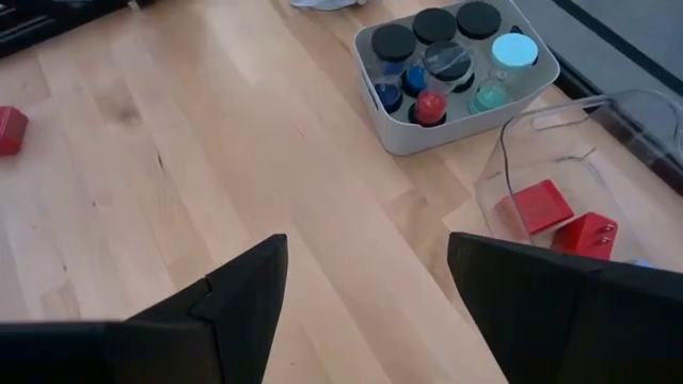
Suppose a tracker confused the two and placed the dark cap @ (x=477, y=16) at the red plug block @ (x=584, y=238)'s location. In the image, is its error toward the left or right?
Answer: right
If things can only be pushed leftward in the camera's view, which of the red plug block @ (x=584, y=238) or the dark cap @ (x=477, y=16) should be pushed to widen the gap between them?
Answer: the dark cap
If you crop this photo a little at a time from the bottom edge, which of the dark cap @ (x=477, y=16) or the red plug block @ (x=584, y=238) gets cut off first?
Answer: the red plug block
